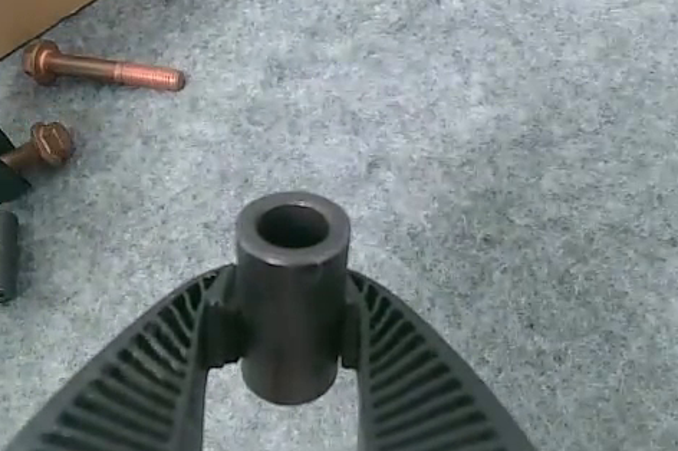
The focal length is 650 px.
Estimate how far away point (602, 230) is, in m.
0.23
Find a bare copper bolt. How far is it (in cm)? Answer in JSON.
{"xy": [45, 62], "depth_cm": 29.5}
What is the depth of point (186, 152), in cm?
27.5
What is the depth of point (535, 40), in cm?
26.9
